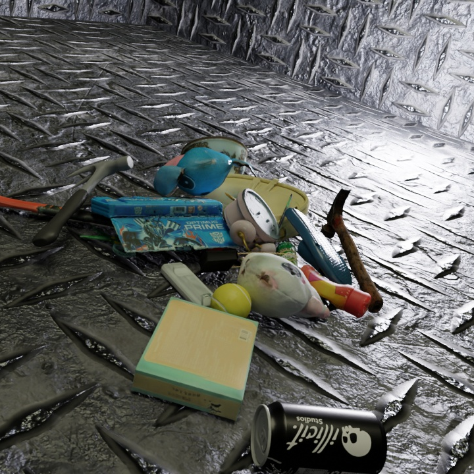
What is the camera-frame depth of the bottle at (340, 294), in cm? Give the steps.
Opposite edges: (300, 269), (370, 302)
Physical size parallel to the image plane ≈ 13.9 cm
Apparent size = √((370 − 300)² + (302 − 269)²) = 77 px
Focal length ≈ 600 px
Depth = focal length × physical size ÷ apparent size = 600 × 13.9 ÷ 77 = 108.3 cm
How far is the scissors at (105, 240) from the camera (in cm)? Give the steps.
Opposite edges: (76, 236), (136, 252)
Physical size parallel to the image plane ≈ 11.3 cm
Apparent size = √((136 − 76)² + (252 − 236)²) = 62 px
Depth = focal length × physical size ÷ apparent size = 600 × 11.3 ÷ 62 = 109.4 cm
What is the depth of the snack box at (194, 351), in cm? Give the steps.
Opposite edges: (145, 346), (248, 376)
Physical size parallel to the image plane ≈ 15.0 cm
Apparent size = √((248 − 145)² + (376 − 346)²) = 107 px
Depth = focal length × physical size ÷ apparent size = 600 × 15.0 ÷ 107 = 84.1 cm
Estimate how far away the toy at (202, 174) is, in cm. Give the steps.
Opposite edges: (154, 186), (251, 167)
Physical size parallel to the image plane ≈ 20.8 cm
Apparent size = √((251 − 154)² + (186 − 167)²) = 99 px
Depth = focal length × physical size ÷ apparent size = 600 × 20.8 ÷ 99 = 126.1 cm
